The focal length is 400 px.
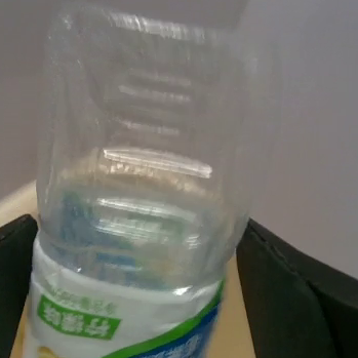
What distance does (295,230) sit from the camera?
1.325 feet

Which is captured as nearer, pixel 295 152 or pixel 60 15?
pixel 60 15

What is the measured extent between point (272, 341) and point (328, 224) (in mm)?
284

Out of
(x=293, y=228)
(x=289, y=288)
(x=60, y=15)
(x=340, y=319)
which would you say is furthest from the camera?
(x=293, y=228)

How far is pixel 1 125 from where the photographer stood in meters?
0.310

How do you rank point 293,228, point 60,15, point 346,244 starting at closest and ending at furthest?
point 60,15
point 346,244
point 293,228

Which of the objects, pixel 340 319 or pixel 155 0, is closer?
pixel 340 319

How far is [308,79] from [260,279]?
0.267m

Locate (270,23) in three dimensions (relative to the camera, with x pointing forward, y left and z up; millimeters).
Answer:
(353, -79, 134)

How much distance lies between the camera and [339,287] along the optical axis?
0.280ft

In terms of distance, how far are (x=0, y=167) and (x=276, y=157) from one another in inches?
10.16

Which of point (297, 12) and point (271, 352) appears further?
point (297, 12)

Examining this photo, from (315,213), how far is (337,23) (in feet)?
0.535

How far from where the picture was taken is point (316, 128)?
0.350 meters

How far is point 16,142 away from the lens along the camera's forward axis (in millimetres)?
332

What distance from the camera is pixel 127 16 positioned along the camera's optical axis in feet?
0.973

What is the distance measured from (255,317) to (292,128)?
0.911 feet

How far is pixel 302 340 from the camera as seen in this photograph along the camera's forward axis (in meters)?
0.084

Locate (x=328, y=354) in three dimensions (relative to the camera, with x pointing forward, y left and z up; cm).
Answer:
(7.2, -2.6, -3.1)

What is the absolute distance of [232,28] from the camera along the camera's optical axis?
1.209 ft

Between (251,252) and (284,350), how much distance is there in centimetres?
3.4

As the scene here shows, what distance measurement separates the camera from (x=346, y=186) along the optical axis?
1.118ft

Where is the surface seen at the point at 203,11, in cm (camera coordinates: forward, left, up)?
(33.4, -2.0, 13.9)
